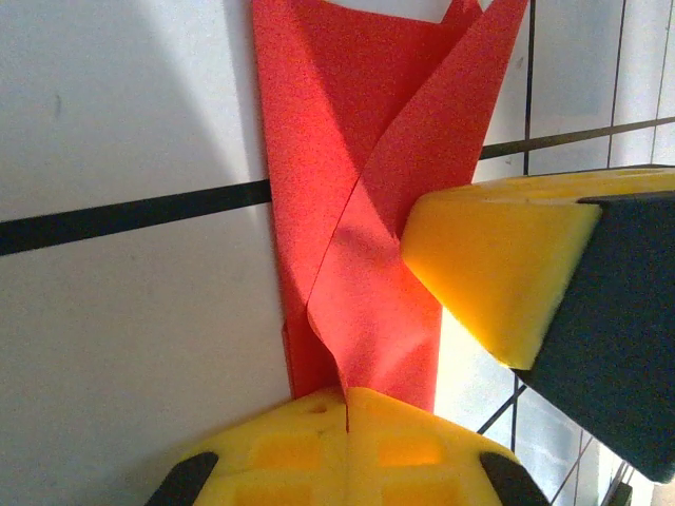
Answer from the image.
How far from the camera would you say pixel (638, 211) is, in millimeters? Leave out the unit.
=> 67
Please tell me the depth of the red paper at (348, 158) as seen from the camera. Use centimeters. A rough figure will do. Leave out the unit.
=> 9
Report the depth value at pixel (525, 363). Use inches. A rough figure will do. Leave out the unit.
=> 3
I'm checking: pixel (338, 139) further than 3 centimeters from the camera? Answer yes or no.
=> Yes.
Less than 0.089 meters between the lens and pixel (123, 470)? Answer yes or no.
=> Yes.
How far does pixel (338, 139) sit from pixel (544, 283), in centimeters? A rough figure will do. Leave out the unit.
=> 5
